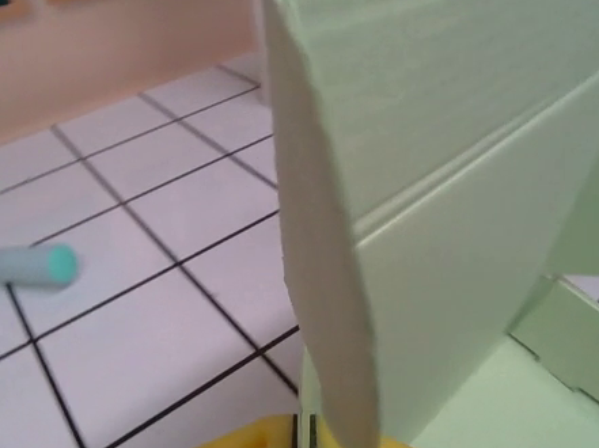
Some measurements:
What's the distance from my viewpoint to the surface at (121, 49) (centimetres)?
Close to 61 centimetres.
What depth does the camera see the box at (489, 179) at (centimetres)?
Approximately 10 centimetres.
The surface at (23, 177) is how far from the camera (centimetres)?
I'd say 48 centimetres.
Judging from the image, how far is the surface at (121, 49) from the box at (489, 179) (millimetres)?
It comes to 592 millimetres.
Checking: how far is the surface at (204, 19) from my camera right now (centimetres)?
Roughly 65 centimetres.
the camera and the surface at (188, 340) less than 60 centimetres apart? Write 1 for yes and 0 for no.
1
